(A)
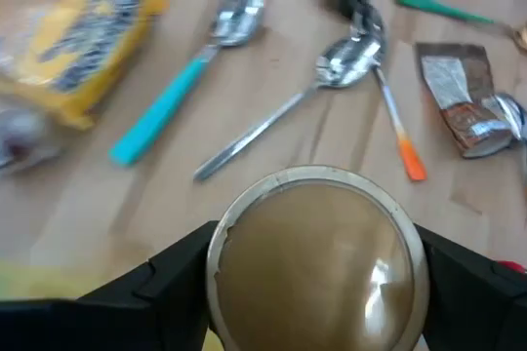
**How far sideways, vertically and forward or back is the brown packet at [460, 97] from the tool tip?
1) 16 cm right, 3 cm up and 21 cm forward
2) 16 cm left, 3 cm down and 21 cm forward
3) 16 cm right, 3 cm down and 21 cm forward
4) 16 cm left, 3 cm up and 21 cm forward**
1)

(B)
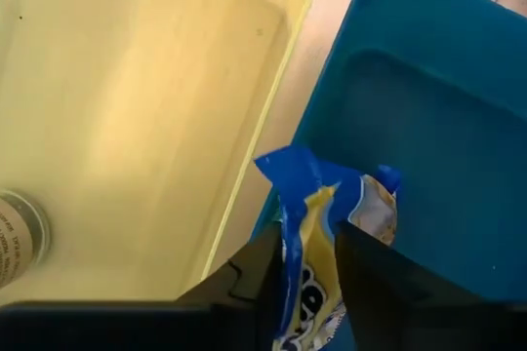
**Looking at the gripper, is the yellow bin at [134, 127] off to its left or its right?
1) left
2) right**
1)

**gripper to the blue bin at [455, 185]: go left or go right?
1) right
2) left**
1)

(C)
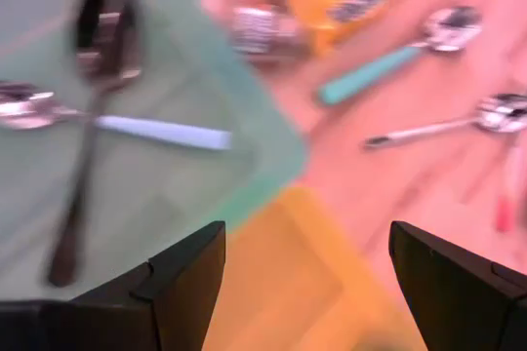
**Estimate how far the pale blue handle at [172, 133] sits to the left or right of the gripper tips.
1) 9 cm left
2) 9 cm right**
1)

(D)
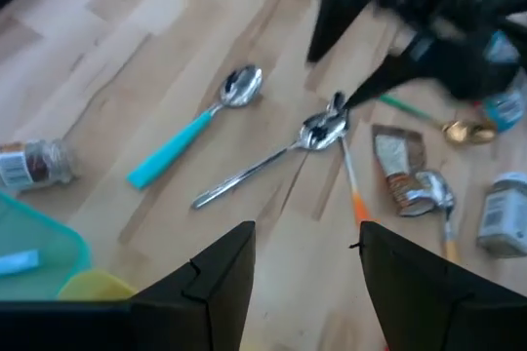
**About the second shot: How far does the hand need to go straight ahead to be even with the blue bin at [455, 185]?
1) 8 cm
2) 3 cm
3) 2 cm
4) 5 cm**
1)

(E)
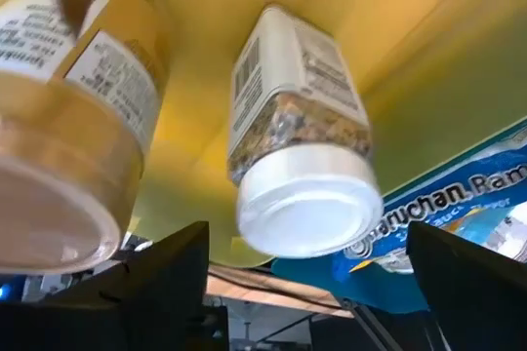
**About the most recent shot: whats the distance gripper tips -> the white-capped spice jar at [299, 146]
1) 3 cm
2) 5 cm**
1)

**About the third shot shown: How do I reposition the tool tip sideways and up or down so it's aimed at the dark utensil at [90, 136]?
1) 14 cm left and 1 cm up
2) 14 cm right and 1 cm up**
1)

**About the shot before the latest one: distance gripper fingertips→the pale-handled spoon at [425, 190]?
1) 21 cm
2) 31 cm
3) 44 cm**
2)

